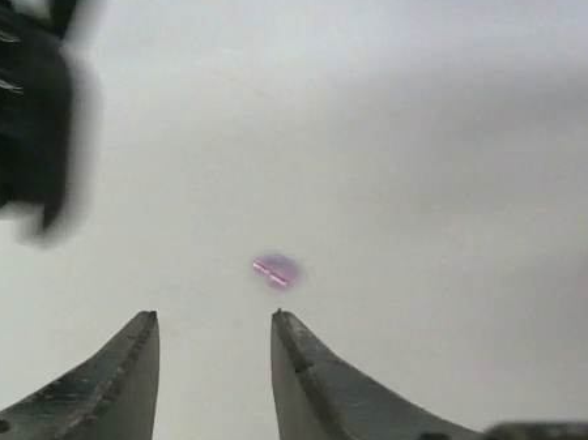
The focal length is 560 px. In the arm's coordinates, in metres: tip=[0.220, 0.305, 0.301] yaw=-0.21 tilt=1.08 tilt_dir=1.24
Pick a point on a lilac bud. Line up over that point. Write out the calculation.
Lilac bud: pixel (272, 270)
Spot straight below the gripper: (133, 346)
Error right in the image ≈ 0.110 m
Error up in the image ≈ 0.060 m
Image right, in the arm's axes = (cos(yaw), sin(yaw)) = (cos(-0.21), sin(-0.21)) = (0.978, -0.208)
Image up, in the arm's axes = (-sin(yaw), cos(yaw)) = (0.208, 0.978)
Move = error right × image right + error up × image up = 0.110 × (0.978, -0.208) + 0.060 × (0.208, 0.978) = (0.120, 0.036) m
Goal = tip + move = (0.220, 0.305) + (0.120, 0.036) = (0.340, 0.341) m
Distance to move = √(0.120² + 0.036²) = 0.125 m
Lined up before the move (within 0.02 m)? 0.125 ≥ 0.02, so no
